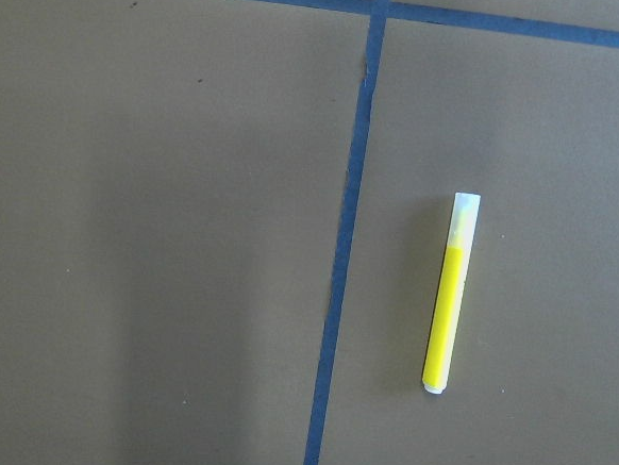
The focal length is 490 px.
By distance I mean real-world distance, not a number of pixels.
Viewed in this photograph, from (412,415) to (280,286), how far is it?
12.7 cm

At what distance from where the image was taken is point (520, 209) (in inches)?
12.83

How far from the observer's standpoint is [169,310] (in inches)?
13.30

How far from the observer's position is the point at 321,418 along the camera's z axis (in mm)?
341

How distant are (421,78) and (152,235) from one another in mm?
207

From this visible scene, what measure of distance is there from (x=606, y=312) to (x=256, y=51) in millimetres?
289

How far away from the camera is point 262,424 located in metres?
0.342

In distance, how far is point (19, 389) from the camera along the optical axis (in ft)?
1.132

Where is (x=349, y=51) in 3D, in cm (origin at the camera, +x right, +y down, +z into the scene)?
(2.6, -11.7, 32.1)

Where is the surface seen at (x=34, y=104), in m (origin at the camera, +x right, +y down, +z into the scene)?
(-0.185, -0.086, 0.330)

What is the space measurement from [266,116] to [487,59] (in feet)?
0.484

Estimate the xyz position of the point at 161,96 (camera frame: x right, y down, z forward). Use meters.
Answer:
(-0.099, -0.091, 0.327)

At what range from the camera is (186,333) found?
1.112 ft

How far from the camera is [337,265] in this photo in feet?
1.090

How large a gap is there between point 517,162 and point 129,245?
10.44 inches

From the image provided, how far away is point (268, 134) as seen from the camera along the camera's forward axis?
32.7 centimetres

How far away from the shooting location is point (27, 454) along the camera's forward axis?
0.349 meters

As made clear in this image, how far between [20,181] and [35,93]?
0.198ft

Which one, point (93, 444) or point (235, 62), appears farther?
point (93, 444)
